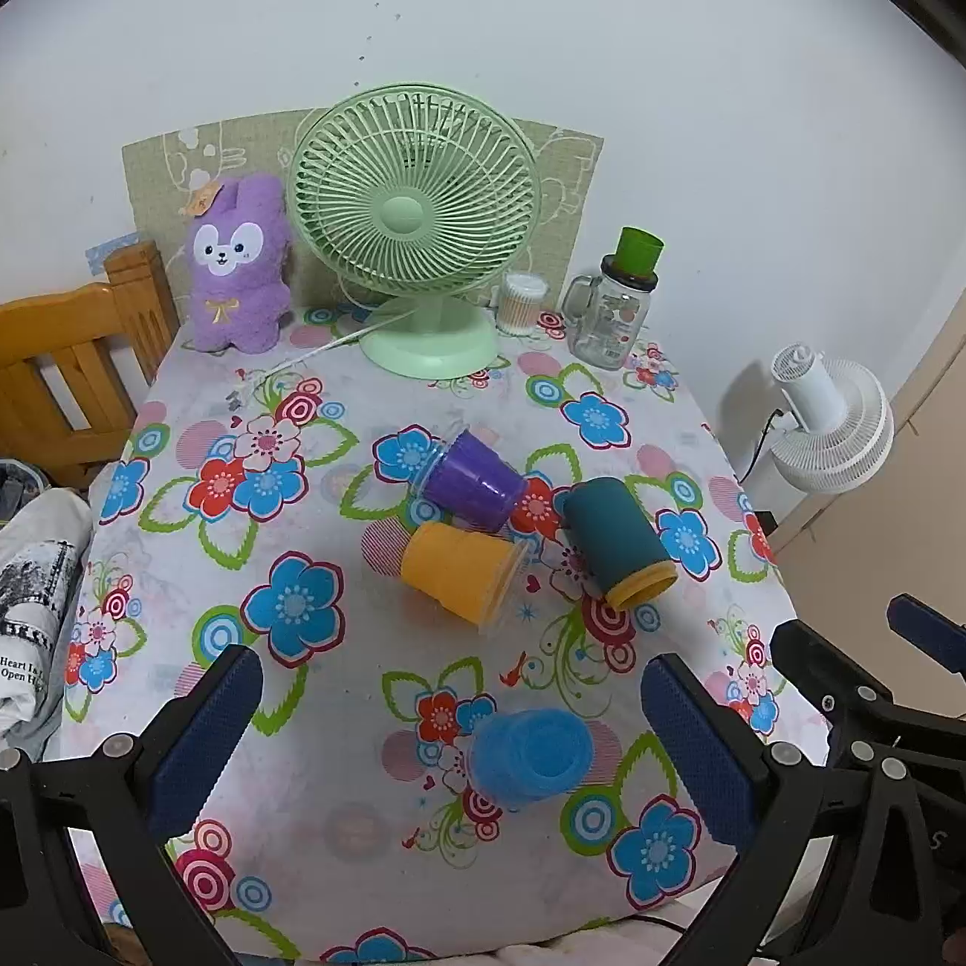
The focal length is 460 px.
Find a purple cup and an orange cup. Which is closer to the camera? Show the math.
Purple cup: pixel (467, 481), depth ~ 36.2 cm
Orange cup: pixel (463, 568), depth ~ 31.7 cm
Comparison: 31.7 < 36.2
Closer: orange cup
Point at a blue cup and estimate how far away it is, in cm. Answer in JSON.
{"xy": [528, 756], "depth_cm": 22.9}
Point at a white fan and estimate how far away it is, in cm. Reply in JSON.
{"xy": [825, 387], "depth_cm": 55.8}
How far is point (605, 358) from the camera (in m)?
0.539
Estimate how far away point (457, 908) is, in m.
0.229
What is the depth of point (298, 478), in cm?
41.1
